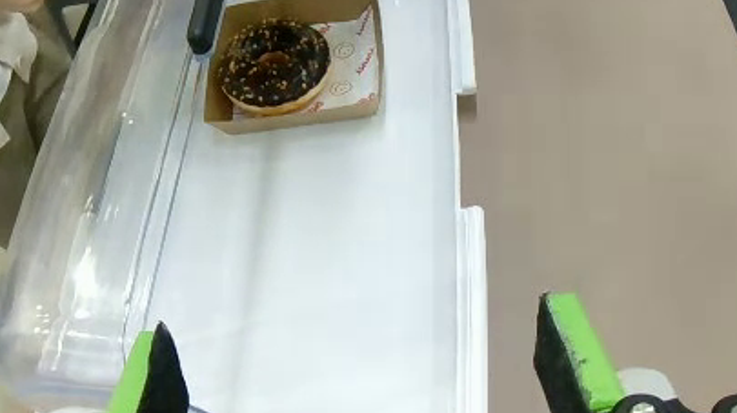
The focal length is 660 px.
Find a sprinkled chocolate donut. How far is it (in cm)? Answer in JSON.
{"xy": [272, 70], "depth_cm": 53.0}
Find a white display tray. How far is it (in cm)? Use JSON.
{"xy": [312, 277], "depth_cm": 44.6}
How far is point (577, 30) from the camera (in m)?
0.52
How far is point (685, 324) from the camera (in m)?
0.37
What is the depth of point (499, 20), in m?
0.55
